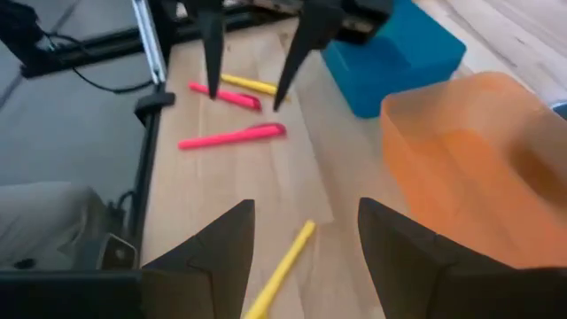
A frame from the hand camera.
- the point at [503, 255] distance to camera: 24 cm
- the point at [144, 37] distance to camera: 46 cm
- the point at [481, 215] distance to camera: 26 cm
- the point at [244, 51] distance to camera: 49 cm
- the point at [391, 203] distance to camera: 28 cm
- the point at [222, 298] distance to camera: 6 cm
